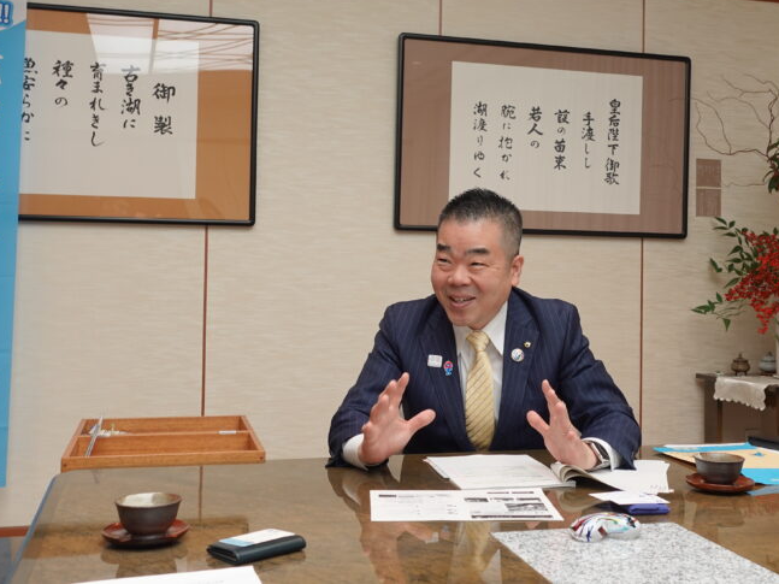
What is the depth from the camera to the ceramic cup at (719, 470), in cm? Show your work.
Edges: (694, 460), (743, 465)
Real span across the line of sight ≈ 9.2 cm
Span in the image = sqrt((743 - 694)^2 + (465 - 460)^2) = 49 px
Focal length ≈ 940 px
Depth = focal length * real span / span in the image = 940 * 9.2 / 49 = 176.5 cm
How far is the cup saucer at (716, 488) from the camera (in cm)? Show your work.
Edges: (687, 483), (756, 486)
Real span across the line of sight ≈ 12.8 cm
Span in the image = sqrt((756 - 687)^2 + (486 - 483)^2) = 69 px
Depth = focal length * real span / span in the image = 940 * 12.8 / 69 = 174.4 cm
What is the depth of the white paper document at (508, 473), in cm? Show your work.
Edges: (424, 460), (573, 485)
Real span across the line of sight ≈ 29.6 cm
Span in the image = sqrt((573 - 424)^2 + (485 - 460)^2) = 151 px
Depth = focal length * real span / span in the image = 940 * 29.6 / 151 = 184.3 cm
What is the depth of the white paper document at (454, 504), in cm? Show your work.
Edges: (369, 506), (553, 504)
Real span across the line of sight ≈ 31.3 cm
Span in the image = sqrt((553 - 369)^2 + (506 - 504)^2) = 184 px
Depth = focal length * real span / span in the image = 940 * 31.3 / 184 = 159.9 cm
